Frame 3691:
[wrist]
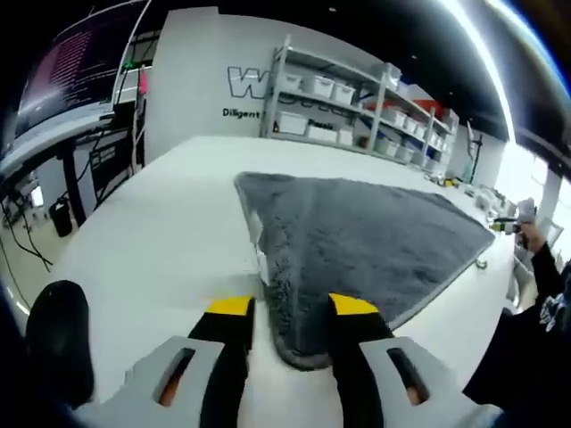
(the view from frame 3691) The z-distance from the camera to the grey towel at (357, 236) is 21.2 centimeters.
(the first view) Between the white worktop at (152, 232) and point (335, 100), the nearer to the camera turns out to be the white worktop at (152, 232).
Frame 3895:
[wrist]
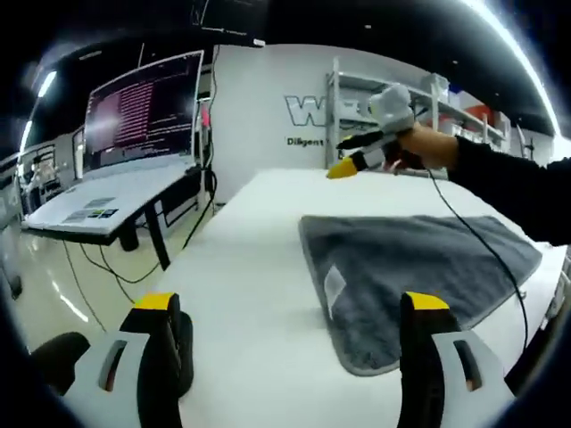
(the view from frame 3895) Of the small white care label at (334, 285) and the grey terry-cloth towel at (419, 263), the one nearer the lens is the small white care label.
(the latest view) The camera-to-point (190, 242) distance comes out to 30.2 centimeters.
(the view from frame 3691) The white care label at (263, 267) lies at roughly 14.5 centimeters from the camera.
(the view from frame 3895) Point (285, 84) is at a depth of 229.3 centimeters.
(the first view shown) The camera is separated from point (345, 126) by 270.5 centimeters.
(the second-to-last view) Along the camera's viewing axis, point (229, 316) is 8.2 centimeters out.
